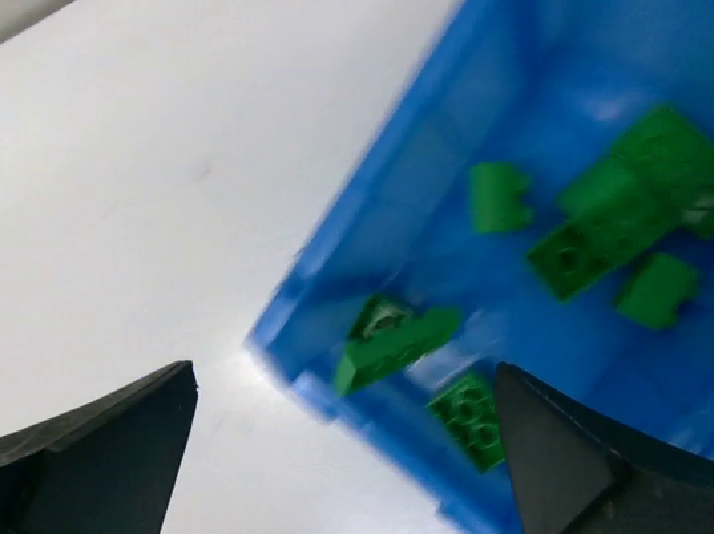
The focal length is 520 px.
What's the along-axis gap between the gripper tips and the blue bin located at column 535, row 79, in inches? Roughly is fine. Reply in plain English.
Along where the gripper points, the separation between its tips and the blue bin located at column 535, row 79 is 7 in.
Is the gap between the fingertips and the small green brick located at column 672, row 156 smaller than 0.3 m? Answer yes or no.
Yes
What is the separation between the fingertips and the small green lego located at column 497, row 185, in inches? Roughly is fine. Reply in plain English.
The small green lego located at column 497, row 185 lies roughly 6 in from the fingertips.
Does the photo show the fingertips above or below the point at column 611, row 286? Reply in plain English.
In the photo, the fingertips are below the point at column 611, row 286.
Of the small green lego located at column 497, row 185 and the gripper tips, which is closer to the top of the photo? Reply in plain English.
The small green lego located at column 497, row 185 is nearer the top of the photo than the gripper tips.
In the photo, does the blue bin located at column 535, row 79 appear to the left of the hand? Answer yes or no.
No
